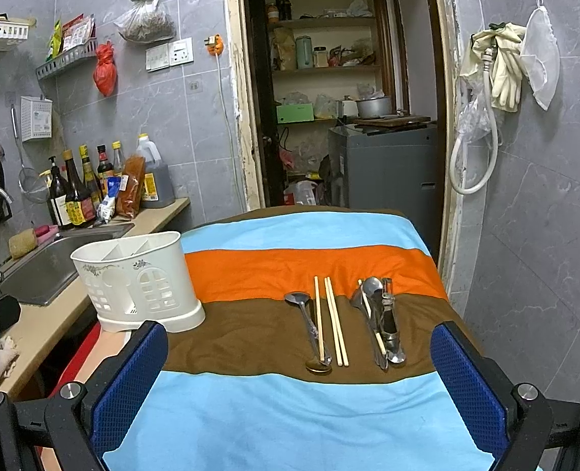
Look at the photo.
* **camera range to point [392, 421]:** 9.7 in
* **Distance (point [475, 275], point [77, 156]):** 65.5 in
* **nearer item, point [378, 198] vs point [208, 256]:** Point [208, 256]
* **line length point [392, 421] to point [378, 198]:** 49.1 in
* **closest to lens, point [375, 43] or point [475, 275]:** Point [475, 275]
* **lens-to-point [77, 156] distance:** 39.4 in
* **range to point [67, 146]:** 38.8 in
